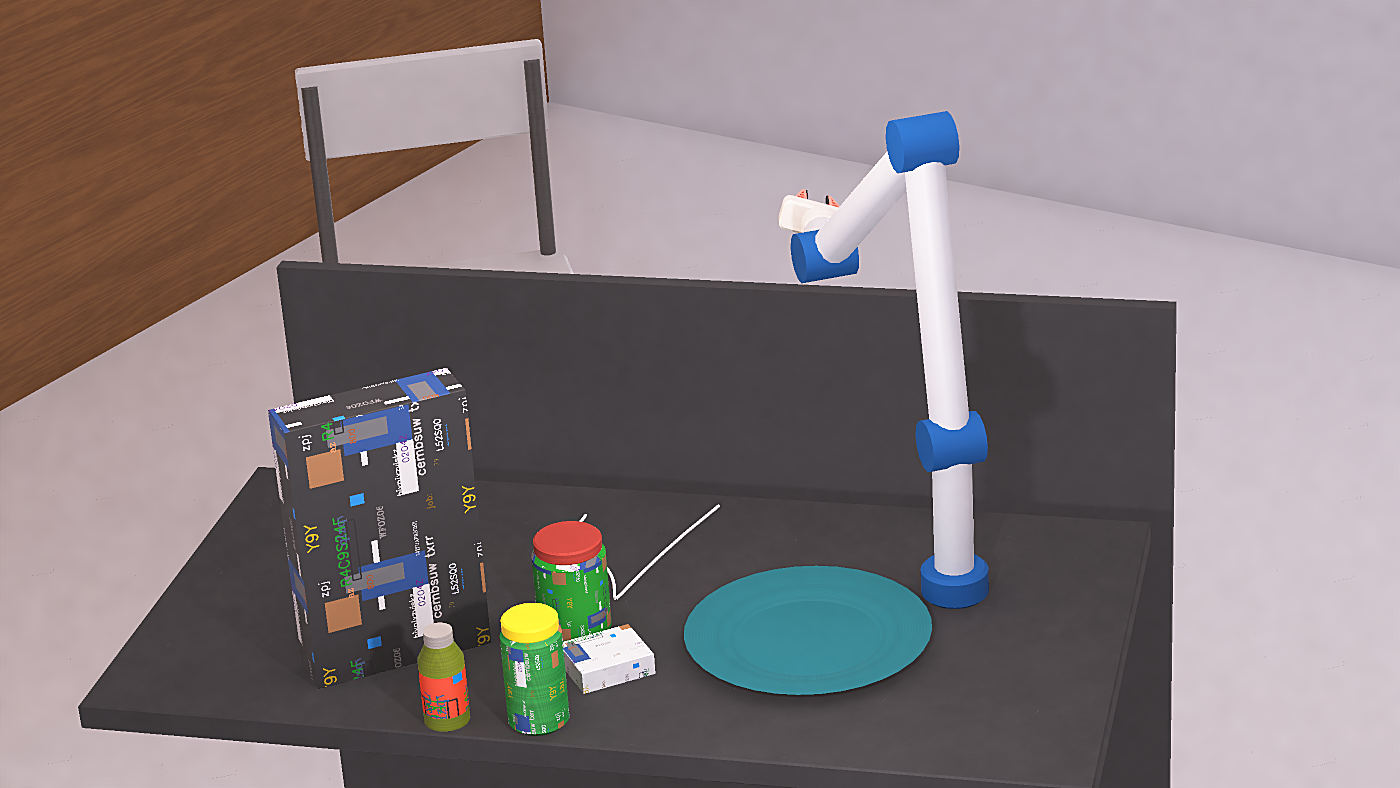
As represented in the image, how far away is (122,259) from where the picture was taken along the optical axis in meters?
6.236

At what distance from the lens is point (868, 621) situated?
3.302 m

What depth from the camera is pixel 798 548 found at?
3460 millimetres

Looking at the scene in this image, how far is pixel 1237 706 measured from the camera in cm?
484.4

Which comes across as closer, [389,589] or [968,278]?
[389,589]

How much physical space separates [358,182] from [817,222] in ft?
11.561

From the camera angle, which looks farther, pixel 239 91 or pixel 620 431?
pixel 239 91

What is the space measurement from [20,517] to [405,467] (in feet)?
8.625

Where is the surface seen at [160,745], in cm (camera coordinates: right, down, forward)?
(-86.0, 56.0, 492.3)

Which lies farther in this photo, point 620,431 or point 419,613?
point 620,431

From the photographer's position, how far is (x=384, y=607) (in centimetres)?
324.3

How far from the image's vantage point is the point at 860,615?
10.873 feet

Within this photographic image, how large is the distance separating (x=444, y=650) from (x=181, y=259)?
3.396m

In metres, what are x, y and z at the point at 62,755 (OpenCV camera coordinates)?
(-1.014, 0.575, 4.913)

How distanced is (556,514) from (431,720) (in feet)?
1.504

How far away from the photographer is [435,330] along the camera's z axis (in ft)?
12.320

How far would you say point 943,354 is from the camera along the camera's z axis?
10.566ft
